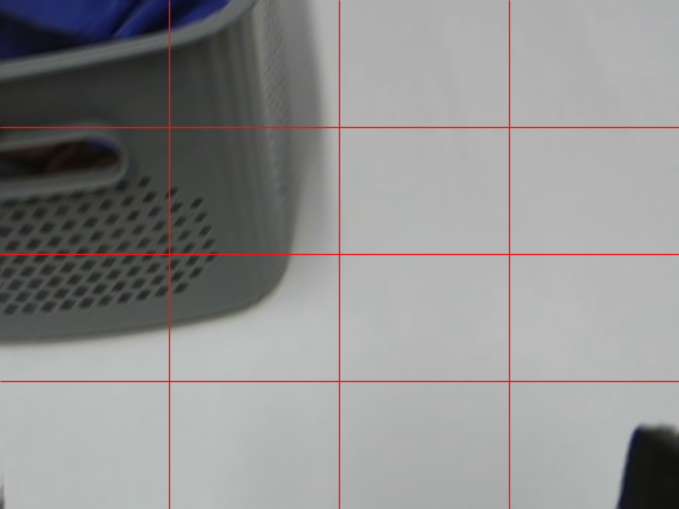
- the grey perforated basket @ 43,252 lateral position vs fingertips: 5.0 in left.
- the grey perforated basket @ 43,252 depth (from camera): 15.3 in.
